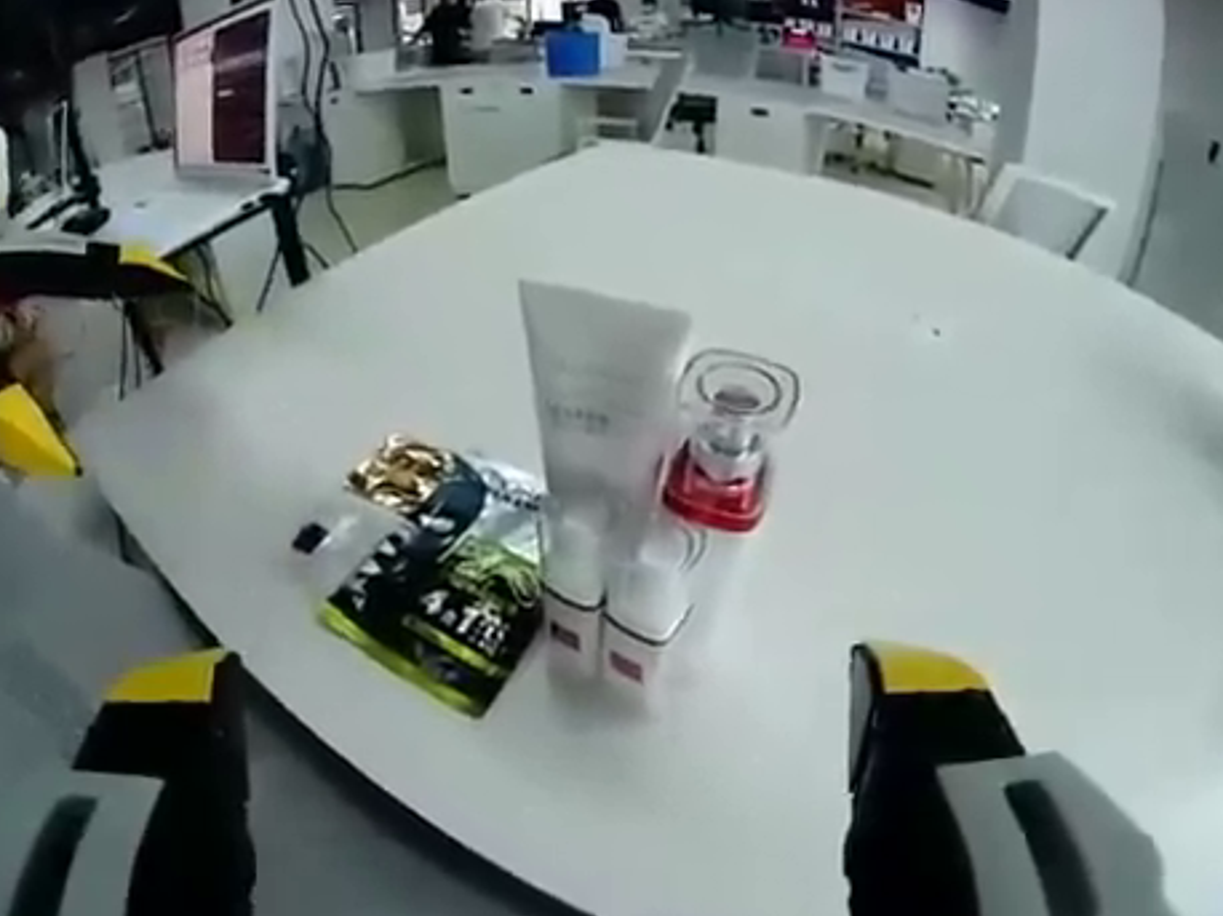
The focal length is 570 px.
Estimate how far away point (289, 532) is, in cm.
34.0
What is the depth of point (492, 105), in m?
2.621
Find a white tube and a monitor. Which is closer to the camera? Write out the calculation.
White tube: pixel (604, 353), depth ≈ 18.4 cm
Monitor: pixel (225, 65), depth ≈ 53.7 cm
Compare the depths: 18.4 < 53.7
Closer: white tube
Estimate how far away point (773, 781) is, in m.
0.203
